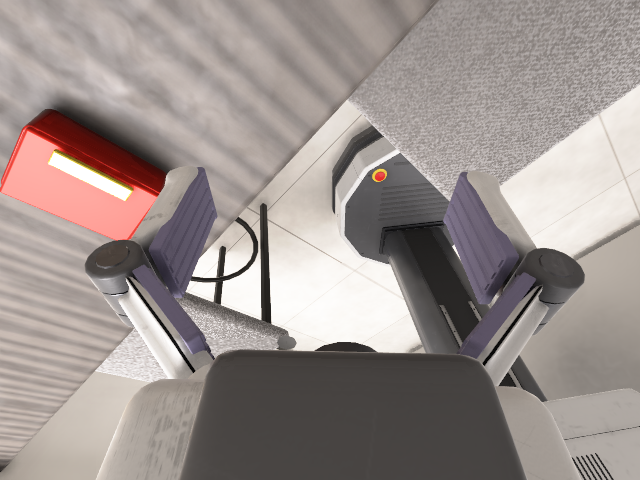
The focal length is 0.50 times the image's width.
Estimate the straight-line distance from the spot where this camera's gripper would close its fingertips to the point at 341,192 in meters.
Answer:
1.010

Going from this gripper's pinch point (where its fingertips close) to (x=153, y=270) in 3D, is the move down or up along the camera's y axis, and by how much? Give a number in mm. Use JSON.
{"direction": "down", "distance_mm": 28}

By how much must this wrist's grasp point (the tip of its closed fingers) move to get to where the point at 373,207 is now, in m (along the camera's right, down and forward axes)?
(0.179, -0.093, 1.007)

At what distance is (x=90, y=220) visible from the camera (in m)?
0.371

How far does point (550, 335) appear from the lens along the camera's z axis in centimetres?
180.2

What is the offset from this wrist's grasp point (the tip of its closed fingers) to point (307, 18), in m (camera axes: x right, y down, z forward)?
(-0.016, -0.191, 0.180)

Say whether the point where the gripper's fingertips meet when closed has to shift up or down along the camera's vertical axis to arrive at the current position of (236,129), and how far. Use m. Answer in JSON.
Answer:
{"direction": "up", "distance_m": 0.107}

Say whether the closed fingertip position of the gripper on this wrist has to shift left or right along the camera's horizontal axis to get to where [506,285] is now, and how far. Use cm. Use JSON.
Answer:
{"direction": "right", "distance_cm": 5.4}

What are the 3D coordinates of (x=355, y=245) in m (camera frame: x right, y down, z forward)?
(0.134, 0.021, 1.255)

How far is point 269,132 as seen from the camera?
0.385 metres

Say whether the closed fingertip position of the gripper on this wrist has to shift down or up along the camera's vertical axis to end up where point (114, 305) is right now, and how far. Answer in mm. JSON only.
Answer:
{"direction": "down", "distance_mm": 38}

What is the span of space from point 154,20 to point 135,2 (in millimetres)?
18

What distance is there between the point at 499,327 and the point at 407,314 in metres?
2.141

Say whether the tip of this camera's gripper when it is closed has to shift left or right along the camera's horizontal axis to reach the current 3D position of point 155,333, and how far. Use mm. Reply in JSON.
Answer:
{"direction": "left", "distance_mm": 46}

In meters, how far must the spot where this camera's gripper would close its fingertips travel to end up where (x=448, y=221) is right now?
0.049

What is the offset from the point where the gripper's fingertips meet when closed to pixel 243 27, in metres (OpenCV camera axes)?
(-0.076, -0.181, 0.178)

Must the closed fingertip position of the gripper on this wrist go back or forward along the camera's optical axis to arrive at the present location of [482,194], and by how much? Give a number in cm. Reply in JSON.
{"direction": "back", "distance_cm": 2.1}

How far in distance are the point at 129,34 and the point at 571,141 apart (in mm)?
1640

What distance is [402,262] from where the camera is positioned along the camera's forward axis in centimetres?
110.5

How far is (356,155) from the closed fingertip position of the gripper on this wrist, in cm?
101.5
